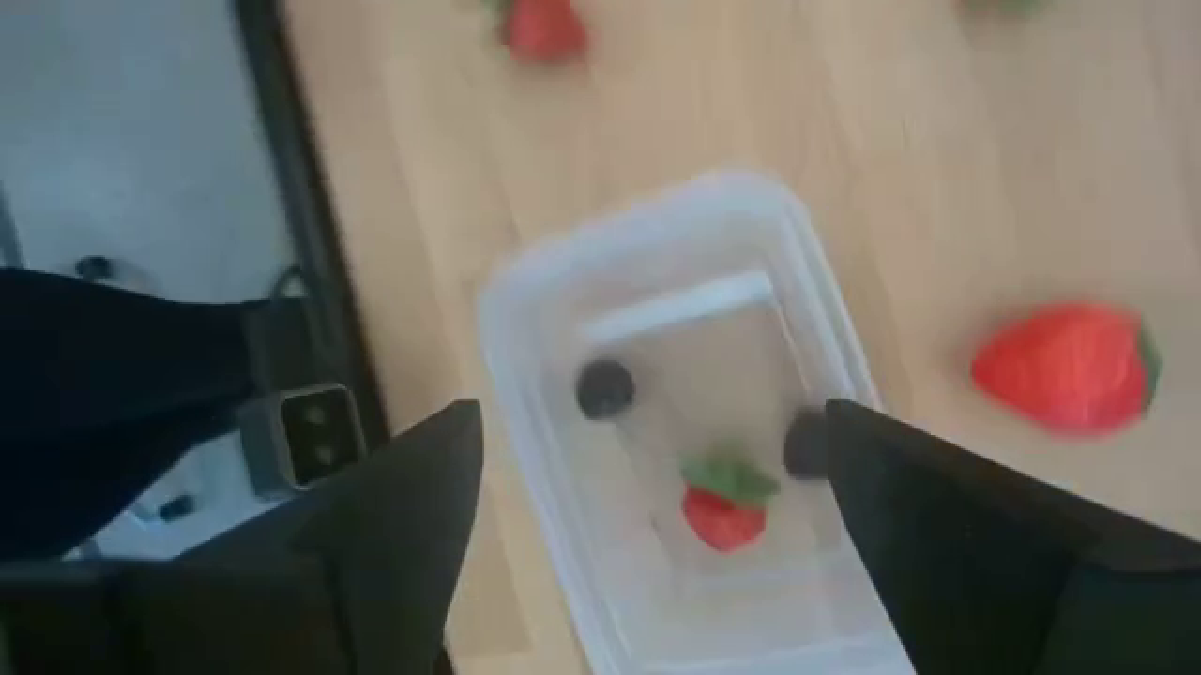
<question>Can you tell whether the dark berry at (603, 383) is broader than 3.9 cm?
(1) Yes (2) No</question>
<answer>(2) No</answer>
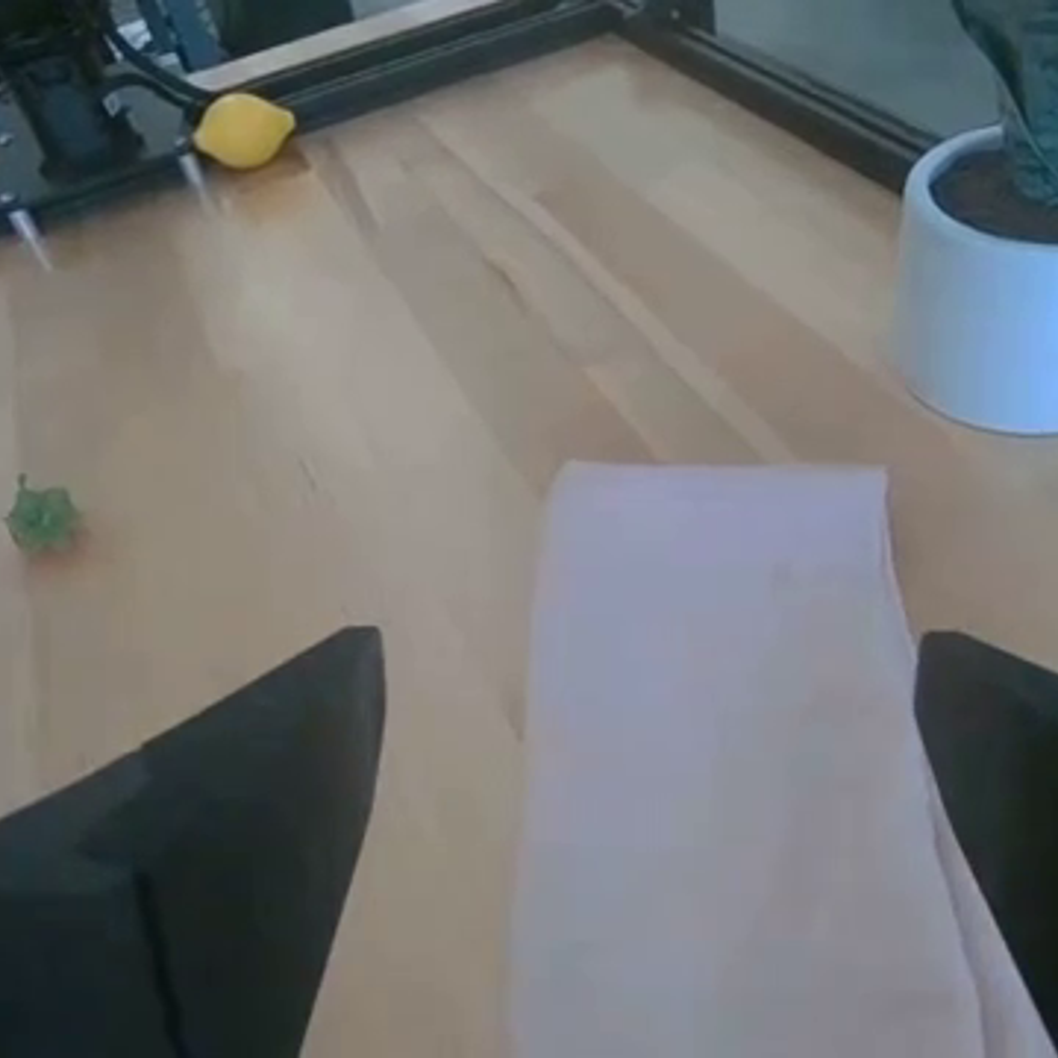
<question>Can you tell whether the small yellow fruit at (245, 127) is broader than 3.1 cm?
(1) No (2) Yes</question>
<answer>(2) Yes</answer>
